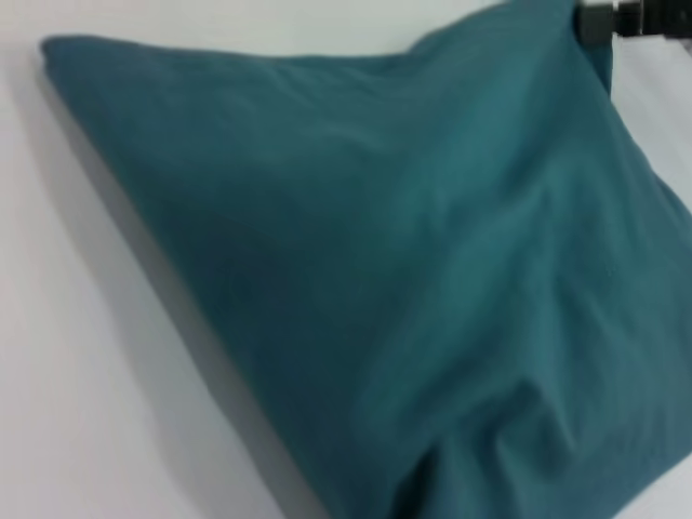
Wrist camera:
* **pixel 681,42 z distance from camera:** 69.0 cm
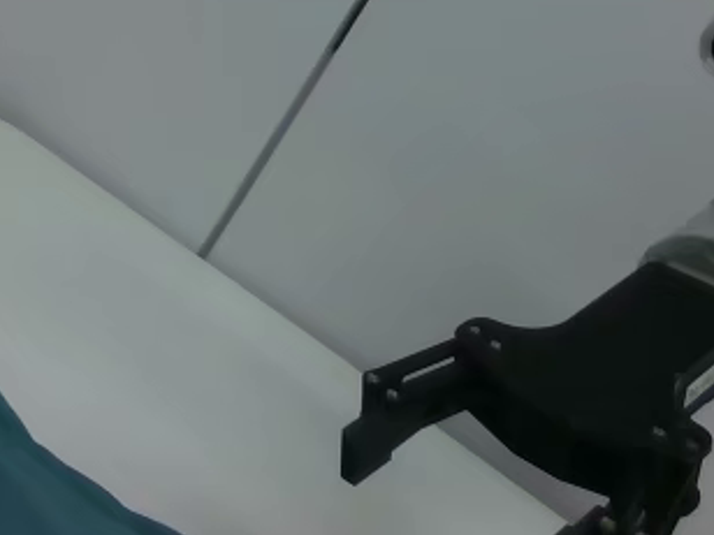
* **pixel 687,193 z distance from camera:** 84.6 cm
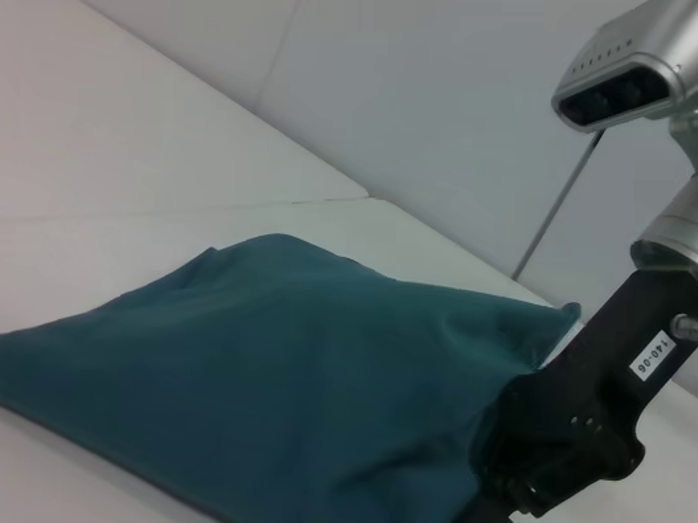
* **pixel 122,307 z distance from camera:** 45.5 cm
